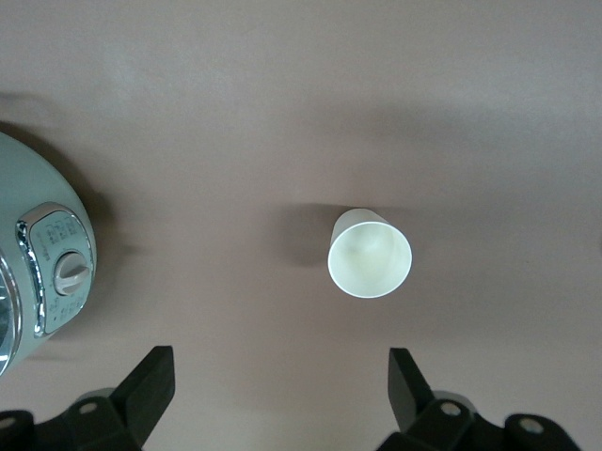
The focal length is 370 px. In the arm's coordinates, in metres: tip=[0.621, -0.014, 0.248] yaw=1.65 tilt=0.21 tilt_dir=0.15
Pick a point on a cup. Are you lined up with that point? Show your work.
Cup: pixel (371, 253)
Spot straight below the gripper: (291, 217)
Gap right in the image ≈ 0.088 m
Gap up in the image ≈ -0.039 m
Image right, in the arm's axes = (cos(yaw), sin(yaw)) = (cos(1.65), sin(1.65)) = (-0.079, 0.997)
Image up, in the arm's axes = (-sin(yaw), cos(yaw)) = (-0.997, -0.079)
Move = gap right · image right + gap up · image up = 0.088 · (-0.079, 0.997) + (-0.039) · (-0.997, -0.079) = (0.032, 0.091) m
Target = tip + move = (0.621, -0.014) + (0.032, 0.091) = (0.653, 0.077) m
Length of the move = √(0.032² + 0.091²) = 0.096 m
Lined up (within 0.02 m)? 0.096 ≥ 0.02, so no
